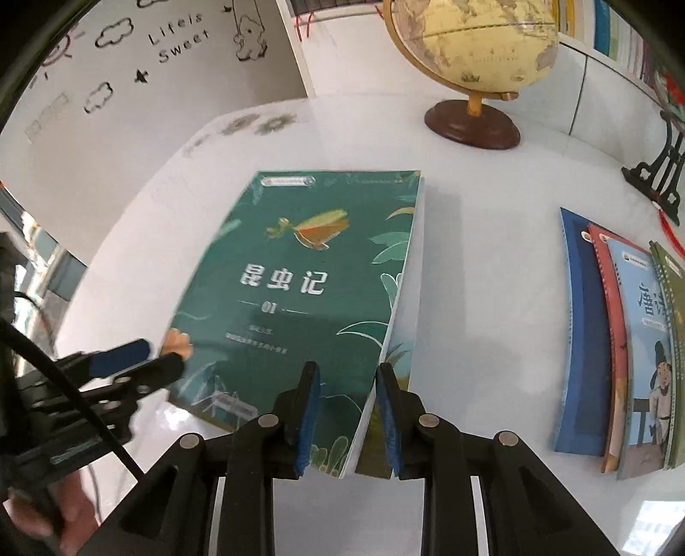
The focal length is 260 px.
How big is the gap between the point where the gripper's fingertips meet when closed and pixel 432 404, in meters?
0.061

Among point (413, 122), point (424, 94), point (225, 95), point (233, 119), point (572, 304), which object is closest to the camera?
point (572, 304)

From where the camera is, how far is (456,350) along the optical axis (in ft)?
0.526

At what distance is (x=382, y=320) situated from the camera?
0.143m

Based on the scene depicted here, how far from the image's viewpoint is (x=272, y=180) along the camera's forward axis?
0.231 meters

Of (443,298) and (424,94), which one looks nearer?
(443,298)

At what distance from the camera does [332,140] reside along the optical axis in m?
0.300

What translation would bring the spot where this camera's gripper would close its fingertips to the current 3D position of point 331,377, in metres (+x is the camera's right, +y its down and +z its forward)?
(-0.009, 0.002, 0.006)

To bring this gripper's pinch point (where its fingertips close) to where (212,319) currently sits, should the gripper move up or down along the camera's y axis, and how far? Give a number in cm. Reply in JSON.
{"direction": "up", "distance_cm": 2.5}

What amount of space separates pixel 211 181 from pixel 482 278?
0.364 meters

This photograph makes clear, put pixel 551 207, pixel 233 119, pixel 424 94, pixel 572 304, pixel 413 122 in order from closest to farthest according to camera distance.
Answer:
pixel 572 304, pixel 551 207, pixel 413 122, pixel 424 94, pixel 233 119

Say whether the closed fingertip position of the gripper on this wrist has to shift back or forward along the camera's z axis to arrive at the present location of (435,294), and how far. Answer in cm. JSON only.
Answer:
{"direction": "forward", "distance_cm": 5.1}

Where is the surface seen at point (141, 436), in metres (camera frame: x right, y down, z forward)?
(-0.182, 0.118, 0.159)

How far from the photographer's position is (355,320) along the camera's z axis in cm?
14.7

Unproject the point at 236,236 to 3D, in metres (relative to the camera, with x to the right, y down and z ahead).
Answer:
(-0.092, -0.057, 0.203)

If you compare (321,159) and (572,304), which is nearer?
(572,304)

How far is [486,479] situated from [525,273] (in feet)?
0.563

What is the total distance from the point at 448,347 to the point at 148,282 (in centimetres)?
31.6

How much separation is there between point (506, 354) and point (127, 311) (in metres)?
0.377

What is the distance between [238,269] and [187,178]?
11.96 inches

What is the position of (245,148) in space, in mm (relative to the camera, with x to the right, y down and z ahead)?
(-158, -244, 341)

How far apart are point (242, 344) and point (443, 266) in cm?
15.4

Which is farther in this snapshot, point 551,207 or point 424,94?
point 424,94

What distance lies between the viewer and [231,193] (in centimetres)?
28.6

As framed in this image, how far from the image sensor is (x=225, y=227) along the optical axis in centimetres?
21.1

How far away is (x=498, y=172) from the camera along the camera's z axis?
0.227m

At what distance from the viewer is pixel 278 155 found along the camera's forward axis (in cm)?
30.6
